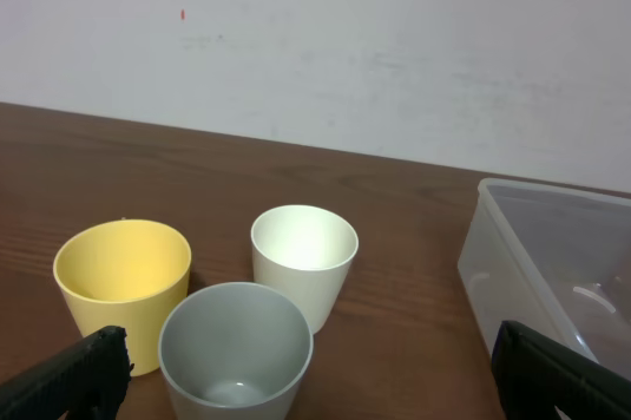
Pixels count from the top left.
### If the camera photo were rotated 180 degrees, which side of the grey cup at pixel [236, 338] would the yellow cup at pixel [124, 262] appear on: right or left?
right

### If a sideways scanning beam hits the grey cup at pixel [236, 338] after the yellow cup at pixel [124, 262], is it travelling toward the right or left?
right

### If the camera were level and pointing due south, would the container at pixel [569, 260] be toward the west or east?
west

### If rows were numbered upward starting from the bottom edge, which of the yellow cup at pixel [124, 262] or the grey cup at pixel [236, 338] would be in a higher-numbered row?
the yellow cup

### If the container at pixel [569, 260] were pushed sideways toward the image's nearest edge, would it go left or right?
right

